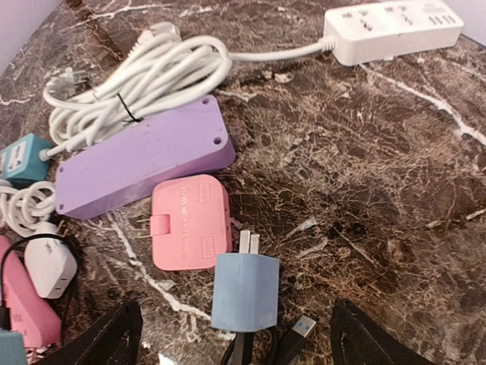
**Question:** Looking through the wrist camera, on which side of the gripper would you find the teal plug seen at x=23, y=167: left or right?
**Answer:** Left

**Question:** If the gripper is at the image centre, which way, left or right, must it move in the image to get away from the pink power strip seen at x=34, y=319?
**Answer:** Right

